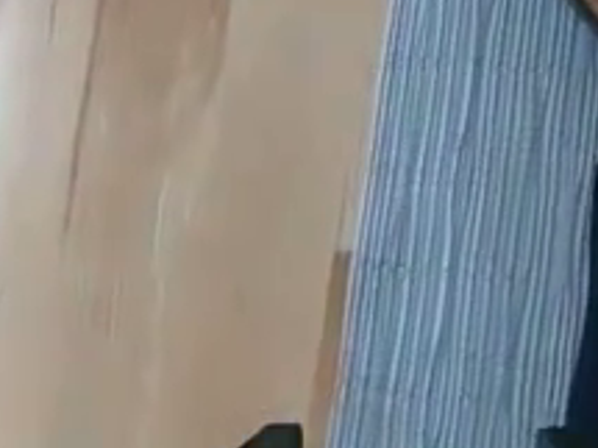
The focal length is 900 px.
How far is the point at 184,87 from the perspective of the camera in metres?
0.273

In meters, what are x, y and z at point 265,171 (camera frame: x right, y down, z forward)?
(-0.009, -0.014, 0.254)

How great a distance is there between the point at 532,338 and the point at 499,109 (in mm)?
59

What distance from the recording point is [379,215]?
236 mm

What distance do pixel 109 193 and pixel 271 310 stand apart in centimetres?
6.7

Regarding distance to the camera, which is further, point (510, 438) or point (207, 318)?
point (207, 318)

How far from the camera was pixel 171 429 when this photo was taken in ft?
0.807

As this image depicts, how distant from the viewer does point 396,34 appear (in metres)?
0.248

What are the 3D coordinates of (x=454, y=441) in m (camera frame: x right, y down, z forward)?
(0.038, 0.053, 0.214)

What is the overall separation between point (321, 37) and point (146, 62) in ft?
0.191

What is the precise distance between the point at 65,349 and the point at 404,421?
10.7 cm

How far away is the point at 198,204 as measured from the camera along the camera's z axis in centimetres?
26.0

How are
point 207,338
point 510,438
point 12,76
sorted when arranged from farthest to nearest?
point 12,76, point 207,338, point 510,438

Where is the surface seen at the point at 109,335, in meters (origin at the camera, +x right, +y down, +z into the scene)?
(-0.055, 0.033, 0.261)

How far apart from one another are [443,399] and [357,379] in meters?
0.023

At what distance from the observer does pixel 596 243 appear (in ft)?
0.679

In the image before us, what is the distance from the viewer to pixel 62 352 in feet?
0.876

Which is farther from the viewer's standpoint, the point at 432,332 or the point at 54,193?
the point at 54,193

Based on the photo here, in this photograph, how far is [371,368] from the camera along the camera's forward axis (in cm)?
22.7

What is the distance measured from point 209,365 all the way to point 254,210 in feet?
0.146

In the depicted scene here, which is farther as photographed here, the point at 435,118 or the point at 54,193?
the point at 54,193

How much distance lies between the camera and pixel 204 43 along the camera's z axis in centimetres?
27.4

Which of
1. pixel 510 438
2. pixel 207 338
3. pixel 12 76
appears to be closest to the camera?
pixel 510 438
